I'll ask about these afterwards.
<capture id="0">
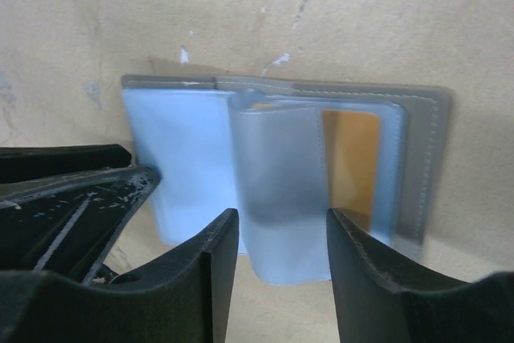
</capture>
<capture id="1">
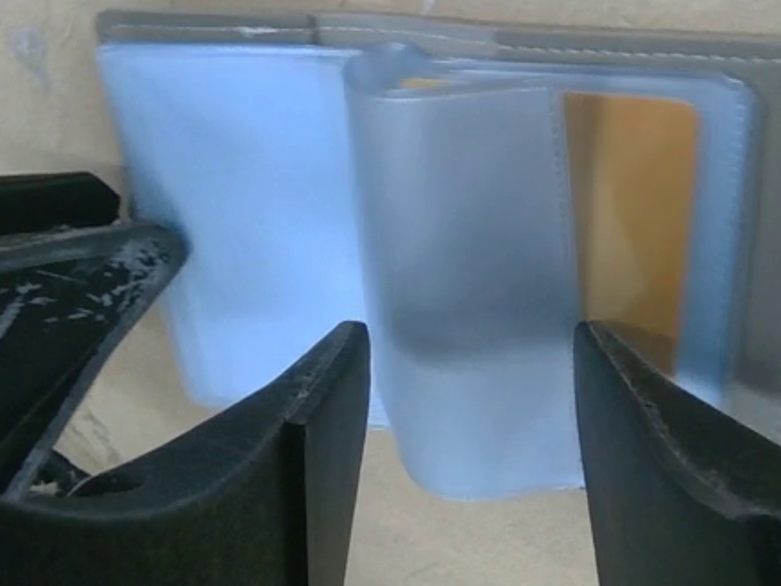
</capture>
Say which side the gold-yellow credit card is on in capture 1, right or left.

right

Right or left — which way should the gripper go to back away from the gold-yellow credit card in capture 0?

left

